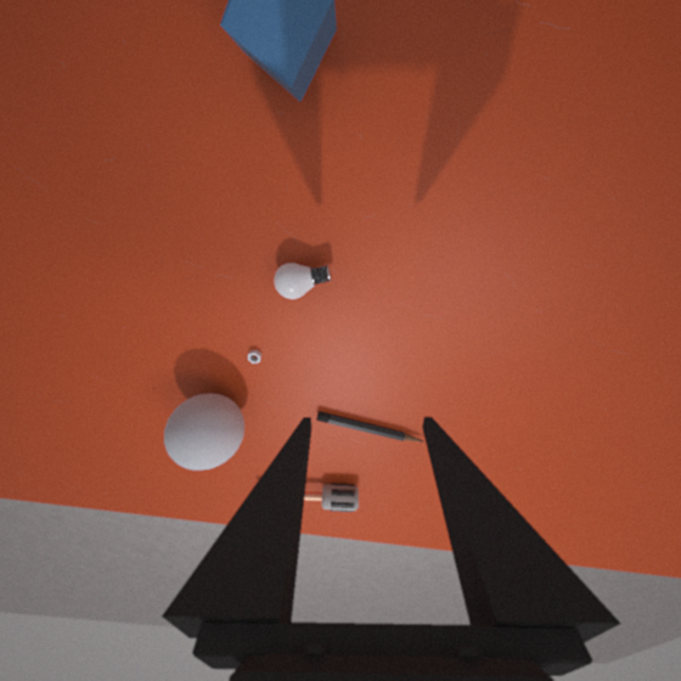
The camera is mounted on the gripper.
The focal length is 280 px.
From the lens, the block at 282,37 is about 11 centimetres away.
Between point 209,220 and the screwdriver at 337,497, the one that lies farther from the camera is the screwdriver at 337,497.
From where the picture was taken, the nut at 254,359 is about 23 centimetres away.
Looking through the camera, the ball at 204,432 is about 21 centimetres away.
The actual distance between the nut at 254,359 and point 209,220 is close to 11 centimetres.
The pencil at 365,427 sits 27 centimetres from the camera.
